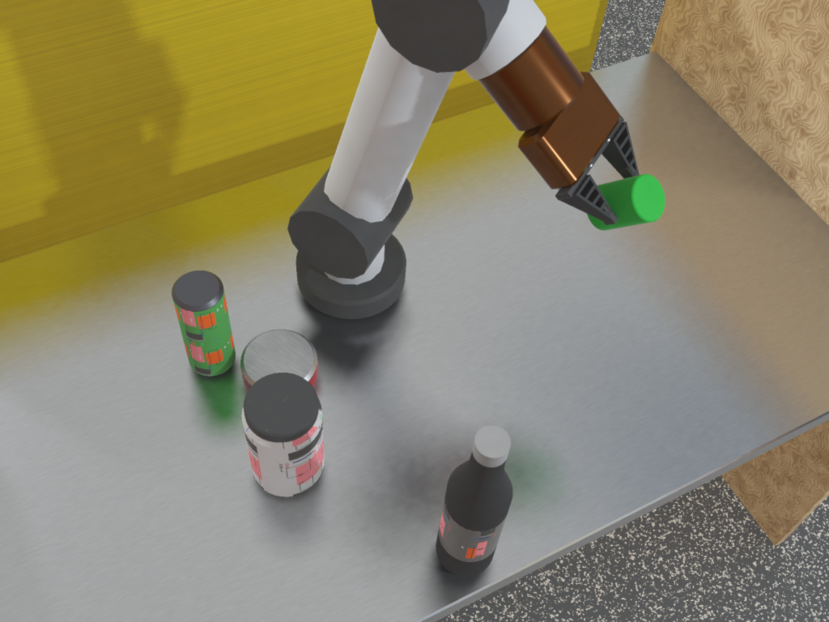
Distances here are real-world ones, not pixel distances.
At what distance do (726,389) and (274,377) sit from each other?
20.91 inches

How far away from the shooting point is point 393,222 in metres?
1.044

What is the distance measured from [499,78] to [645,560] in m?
1.079

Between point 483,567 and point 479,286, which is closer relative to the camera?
point 483,567

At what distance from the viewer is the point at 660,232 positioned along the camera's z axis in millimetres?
1224

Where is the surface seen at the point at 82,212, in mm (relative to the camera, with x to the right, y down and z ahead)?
(-476, -141, 1341)

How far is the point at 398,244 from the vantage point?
1141mm

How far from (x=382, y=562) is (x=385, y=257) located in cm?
36.9

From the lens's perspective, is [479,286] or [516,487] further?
[479,286]

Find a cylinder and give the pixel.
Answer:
(632, 201)

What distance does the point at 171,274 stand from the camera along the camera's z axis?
1139 mm

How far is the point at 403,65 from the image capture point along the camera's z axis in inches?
31.63

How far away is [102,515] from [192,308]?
0.756ft

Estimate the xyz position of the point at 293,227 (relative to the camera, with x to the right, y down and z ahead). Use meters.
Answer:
(-0.134, -0.092, 1.032)

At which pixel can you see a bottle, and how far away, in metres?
(476,505), 0.816 metres

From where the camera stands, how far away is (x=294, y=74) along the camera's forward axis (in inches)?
52.55

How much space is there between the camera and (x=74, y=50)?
113.8 centimetres

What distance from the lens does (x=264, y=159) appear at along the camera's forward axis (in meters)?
1.434

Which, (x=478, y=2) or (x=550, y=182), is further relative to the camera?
(x=550, y=182)
